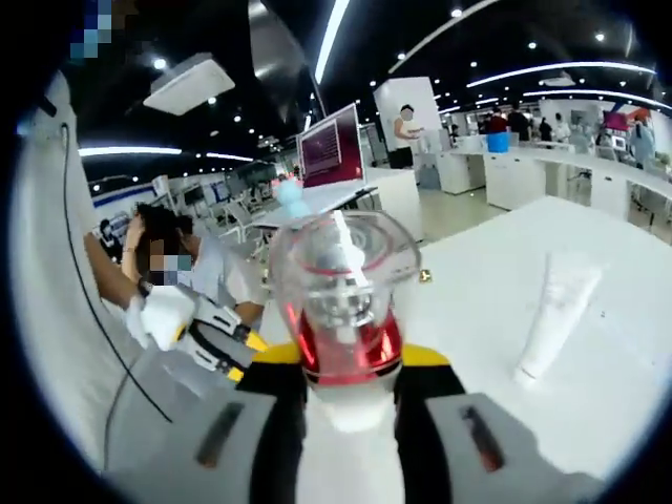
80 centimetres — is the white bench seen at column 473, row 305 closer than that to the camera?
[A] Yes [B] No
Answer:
A
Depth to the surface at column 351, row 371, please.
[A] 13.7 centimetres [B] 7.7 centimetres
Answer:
B
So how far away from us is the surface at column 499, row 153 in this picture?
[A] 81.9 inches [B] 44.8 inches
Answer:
A
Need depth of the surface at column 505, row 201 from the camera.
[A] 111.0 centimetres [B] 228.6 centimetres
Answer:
B
